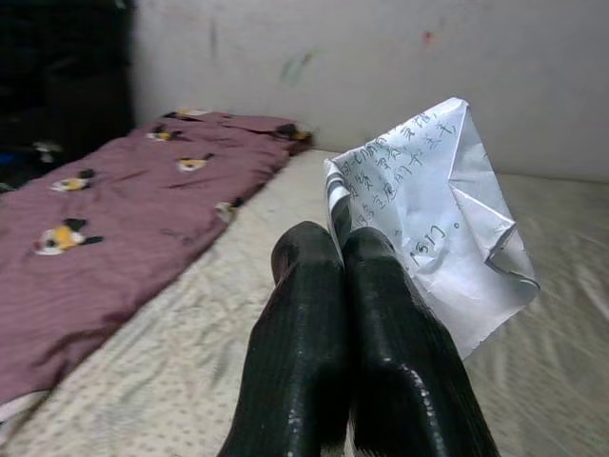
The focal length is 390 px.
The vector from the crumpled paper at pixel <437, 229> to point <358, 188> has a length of 2.9 cm.
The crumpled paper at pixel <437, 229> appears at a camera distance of 12.3 cm.
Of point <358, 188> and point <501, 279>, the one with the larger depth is point <358, 188>.
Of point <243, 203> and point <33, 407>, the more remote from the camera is point <243, 203>.
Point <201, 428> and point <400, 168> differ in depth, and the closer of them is point <400, 168>.
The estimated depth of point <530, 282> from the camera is 10.5 cm.
